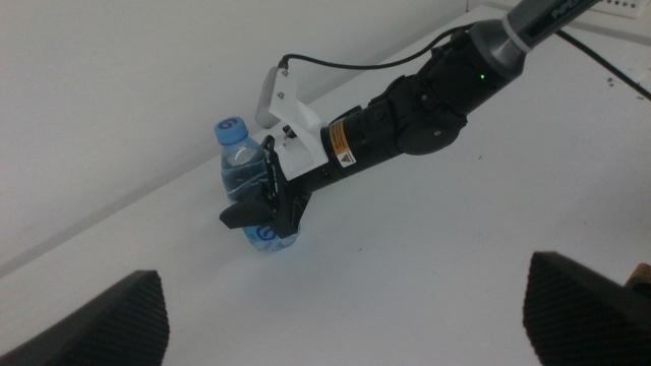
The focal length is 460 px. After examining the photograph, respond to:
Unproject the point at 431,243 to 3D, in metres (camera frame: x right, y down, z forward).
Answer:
(0.120, 0.069, 0.544)

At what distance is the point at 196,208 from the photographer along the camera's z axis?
2.069 ft

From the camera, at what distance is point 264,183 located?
1.594 feet

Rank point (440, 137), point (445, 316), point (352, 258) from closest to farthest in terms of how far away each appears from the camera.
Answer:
point (440, 137), point (445, 316), point (352, 258)

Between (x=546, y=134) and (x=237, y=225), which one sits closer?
(x=237, y=225)

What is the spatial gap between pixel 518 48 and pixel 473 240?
25.1cm

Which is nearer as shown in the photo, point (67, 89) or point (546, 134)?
point (67, 89)

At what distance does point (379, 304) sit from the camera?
1.627 ft

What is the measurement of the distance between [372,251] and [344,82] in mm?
433

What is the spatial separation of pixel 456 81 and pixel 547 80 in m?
0.449

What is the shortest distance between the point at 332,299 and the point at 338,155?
0.165m

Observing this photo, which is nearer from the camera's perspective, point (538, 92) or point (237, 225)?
point (237, 225)

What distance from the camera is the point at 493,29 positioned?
0.356 m

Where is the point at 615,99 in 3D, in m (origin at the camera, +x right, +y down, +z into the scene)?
(0.426, -0.129, 0.690)

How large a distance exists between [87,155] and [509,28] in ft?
1.786

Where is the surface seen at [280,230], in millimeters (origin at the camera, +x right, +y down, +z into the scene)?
(-54, 49, 496)

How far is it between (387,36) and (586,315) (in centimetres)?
85.0

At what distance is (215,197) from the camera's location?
25.33 inches

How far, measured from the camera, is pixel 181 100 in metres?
0.676

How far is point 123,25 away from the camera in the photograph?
57.3cm

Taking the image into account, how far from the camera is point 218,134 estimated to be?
1.588 feet

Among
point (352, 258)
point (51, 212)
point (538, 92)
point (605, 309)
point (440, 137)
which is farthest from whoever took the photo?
point (538, 92)

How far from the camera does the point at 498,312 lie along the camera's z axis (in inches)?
18.60
